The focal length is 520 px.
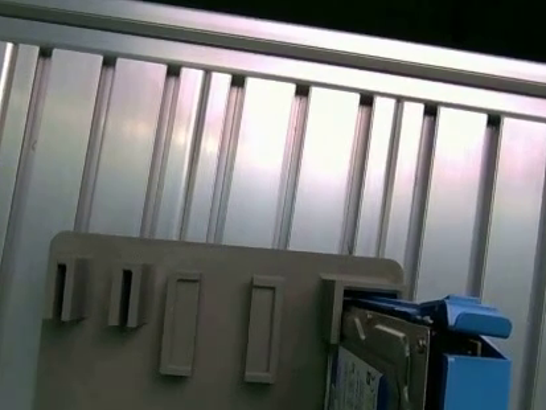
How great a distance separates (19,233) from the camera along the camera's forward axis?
30.1cm

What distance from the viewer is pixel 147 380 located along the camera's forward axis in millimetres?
290

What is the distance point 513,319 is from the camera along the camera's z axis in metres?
0.32

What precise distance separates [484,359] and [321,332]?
150 millimetres

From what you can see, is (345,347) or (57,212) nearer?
(345,347)

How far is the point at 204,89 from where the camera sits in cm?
32.1

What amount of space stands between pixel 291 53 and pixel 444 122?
0.336 feet

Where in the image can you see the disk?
(374, 406)

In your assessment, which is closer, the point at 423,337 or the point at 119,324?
the point at 423,337

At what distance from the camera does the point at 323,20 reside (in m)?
1.11

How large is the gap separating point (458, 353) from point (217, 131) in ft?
0.67

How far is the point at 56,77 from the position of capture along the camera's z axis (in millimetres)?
314

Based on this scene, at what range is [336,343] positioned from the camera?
10.57 inches

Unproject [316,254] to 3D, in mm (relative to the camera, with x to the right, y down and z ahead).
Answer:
(25, 29, 307)

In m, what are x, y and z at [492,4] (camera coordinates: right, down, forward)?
(0.460, -0.419, 1.149)

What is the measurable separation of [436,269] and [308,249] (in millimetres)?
78

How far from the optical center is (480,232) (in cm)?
32.1

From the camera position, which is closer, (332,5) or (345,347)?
(345,347)
